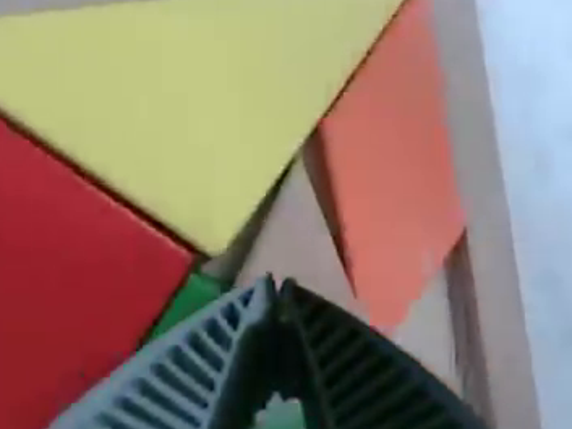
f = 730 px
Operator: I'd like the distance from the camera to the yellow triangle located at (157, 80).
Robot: 135 mm
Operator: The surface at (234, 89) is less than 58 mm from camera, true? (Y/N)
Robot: N
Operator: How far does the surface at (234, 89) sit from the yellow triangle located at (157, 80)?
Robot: 14 mm
